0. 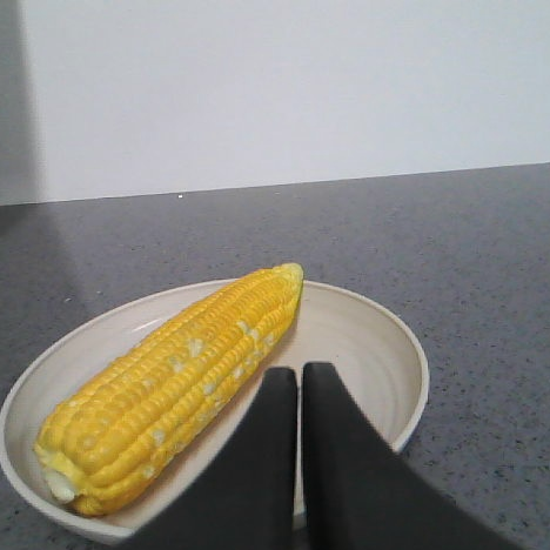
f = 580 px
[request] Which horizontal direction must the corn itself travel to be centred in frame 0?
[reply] Right.
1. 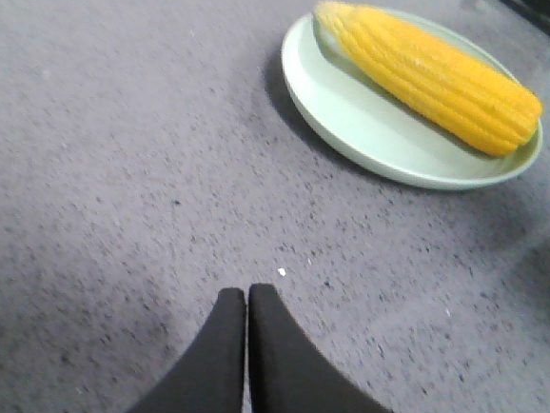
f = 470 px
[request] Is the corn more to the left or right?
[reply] Right.
